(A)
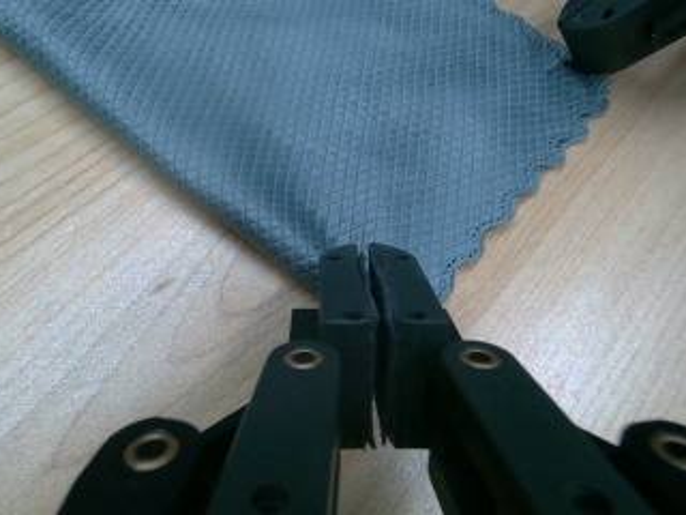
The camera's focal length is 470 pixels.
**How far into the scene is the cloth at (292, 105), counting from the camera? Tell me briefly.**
5.2 in.

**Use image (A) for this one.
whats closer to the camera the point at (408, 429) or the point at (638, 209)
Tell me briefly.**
The point at (408, 429) is closest.

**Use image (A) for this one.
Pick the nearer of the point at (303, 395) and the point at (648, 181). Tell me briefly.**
The point at (303, 395) is in front.

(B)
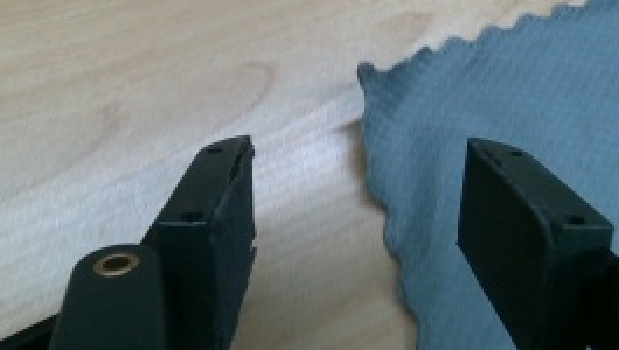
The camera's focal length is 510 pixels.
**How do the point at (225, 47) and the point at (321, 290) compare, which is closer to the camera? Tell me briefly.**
It's the point at (321, 290).

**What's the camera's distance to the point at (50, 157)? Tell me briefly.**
I'd say 4.9 in.

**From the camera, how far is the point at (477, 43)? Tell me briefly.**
Looks like 5.8 in.

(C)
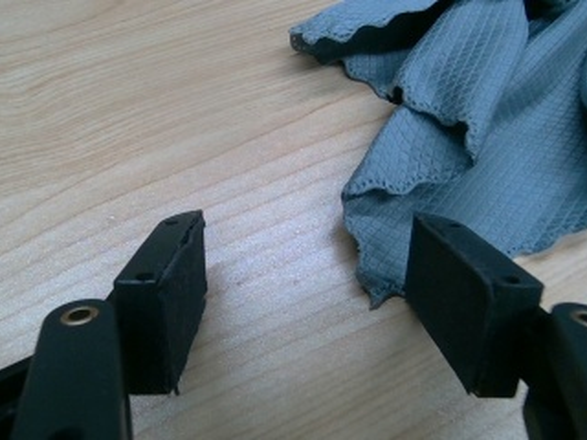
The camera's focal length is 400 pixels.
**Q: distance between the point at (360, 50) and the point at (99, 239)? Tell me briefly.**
Around 4.6 in.

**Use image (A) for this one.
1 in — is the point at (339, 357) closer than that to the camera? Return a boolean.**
False

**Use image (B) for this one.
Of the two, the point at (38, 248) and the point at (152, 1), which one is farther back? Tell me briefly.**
Probably the point at (152, 1).

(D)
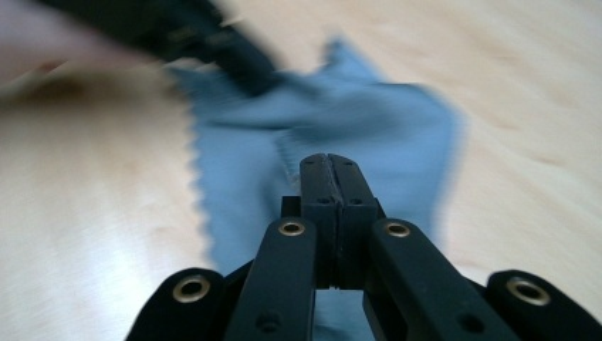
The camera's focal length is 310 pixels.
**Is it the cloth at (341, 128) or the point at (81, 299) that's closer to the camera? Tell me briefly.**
The point at (81, 299) is nearer the lens.

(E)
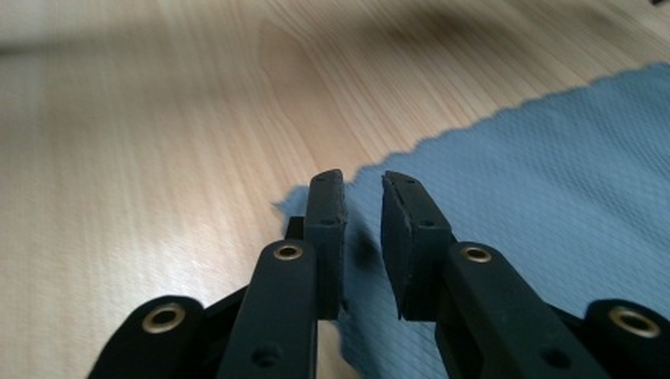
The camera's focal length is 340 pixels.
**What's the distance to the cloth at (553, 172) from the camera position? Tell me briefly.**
Estimated at 5.2 in.

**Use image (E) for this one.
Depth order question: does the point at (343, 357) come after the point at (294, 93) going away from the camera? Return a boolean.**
False

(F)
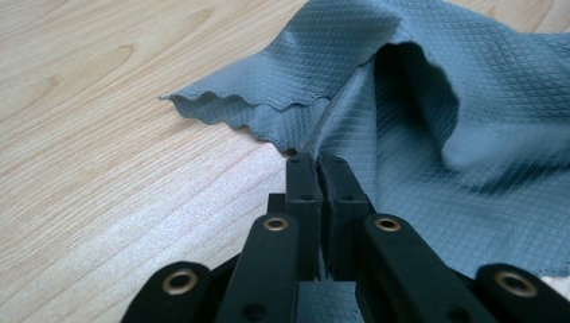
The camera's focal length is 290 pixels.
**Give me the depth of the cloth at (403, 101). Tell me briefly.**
Roughly 5.0 in from the viewpoint.

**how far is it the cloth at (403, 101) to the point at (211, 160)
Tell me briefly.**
My estimate is 3.5 in.

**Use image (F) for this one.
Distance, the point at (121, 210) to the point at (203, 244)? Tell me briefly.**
I'd say 1.5 in.

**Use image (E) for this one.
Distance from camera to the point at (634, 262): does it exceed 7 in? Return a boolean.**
False

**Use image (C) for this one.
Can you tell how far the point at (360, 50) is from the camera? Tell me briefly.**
About 6.1 in from the camera.

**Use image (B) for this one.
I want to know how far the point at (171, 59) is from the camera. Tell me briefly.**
5.4 in, roughly.

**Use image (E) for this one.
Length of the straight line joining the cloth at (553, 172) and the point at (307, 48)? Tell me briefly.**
Estimated: 4.7 in.

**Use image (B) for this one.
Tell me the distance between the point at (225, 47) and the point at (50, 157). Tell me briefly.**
About 2.1 in.

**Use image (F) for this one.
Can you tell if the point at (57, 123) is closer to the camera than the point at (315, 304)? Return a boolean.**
False

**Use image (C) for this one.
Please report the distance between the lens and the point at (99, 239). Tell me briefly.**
The point at (99, 239) sits about 4.4 in away.

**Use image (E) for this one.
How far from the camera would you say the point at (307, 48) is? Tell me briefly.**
Close to 6.5 in.

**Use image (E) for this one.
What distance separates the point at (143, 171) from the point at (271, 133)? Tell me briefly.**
Around 1.9 in.

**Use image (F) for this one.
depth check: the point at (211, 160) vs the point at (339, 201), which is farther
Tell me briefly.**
The point at (211, 160) is further away.

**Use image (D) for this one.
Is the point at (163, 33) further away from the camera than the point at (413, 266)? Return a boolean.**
True

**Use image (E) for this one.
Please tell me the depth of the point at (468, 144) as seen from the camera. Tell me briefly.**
I'd estimate 5.5 in.

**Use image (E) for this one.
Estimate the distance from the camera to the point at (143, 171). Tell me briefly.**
5.0 in.

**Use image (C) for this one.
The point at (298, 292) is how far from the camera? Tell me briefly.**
4.3 in from the camera.

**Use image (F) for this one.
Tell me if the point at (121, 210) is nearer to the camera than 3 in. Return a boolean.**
False

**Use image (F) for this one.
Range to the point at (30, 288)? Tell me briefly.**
4.3 in from the camera.

